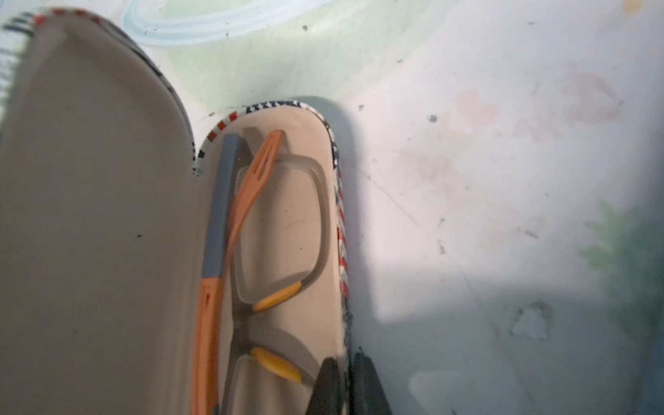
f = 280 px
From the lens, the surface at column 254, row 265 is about 11.7 centimeters away.
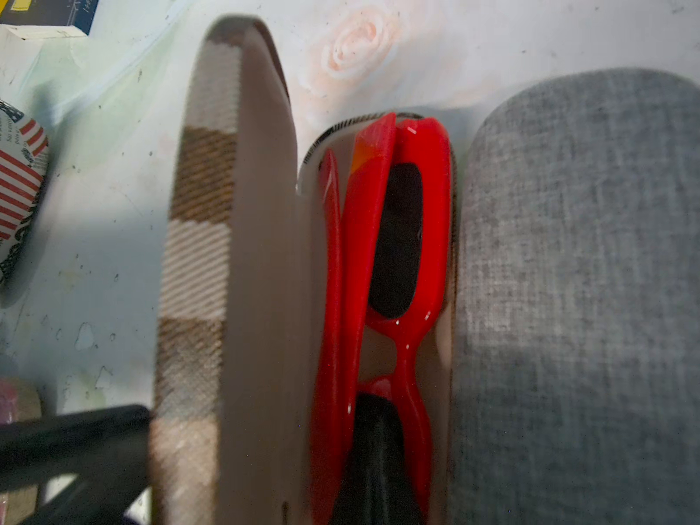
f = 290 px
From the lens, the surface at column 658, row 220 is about 6.2 centimeters away.
